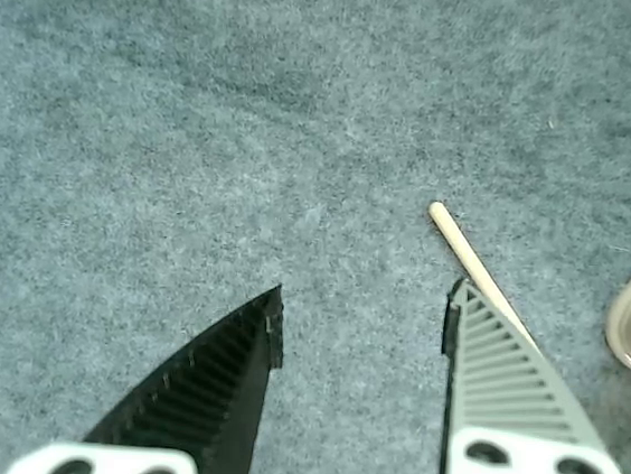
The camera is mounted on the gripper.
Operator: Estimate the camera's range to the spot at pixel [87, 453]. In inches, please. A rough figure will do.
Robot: 3
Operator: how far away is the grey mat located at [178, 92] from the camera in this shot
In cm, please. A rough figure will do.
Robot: 18
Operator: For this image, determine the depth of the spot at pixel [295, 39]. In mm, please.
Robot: 171
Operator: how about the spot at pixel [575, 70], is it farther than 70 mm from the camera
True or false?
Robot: true
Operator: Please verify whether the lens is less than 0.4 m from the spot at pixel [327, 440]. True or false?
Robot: true
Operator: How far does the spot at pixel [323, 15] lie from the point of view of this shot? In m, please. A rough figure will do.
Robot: 0.17
